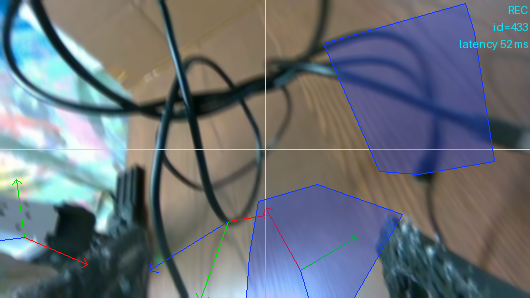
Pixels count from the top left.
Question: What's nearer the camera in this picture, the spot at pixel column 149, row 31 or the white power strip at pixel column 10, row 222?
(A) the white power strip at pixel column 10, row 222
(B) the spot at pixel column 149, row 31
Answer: (A) the white power strip at pixel column 10, row 222

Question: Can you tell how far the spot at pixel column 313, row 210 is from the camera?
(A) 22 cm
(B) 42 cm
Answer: (B) 42 cm

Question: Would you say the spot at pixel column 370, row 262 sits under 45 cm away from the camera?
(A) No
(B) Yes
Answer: (B) Yes

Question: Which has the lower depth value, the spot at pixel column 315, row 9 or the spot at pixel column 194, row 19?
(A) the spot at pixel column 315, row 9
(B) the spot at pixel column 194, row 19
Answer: (A) the spot at pixel column 315, row 9

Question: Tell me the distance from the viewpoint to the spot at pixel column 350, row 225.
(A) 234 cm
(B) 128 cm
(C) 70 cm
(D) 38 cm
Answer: (D) 38 cm

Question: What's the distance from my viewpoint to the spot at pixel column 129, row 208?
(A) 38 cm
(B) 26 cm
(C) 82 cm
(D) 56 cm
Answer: (D) 56 cm

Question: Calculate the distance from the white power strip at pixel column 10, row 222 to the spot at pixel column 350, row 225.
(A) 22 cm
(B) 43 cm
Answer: (B) 43 cm

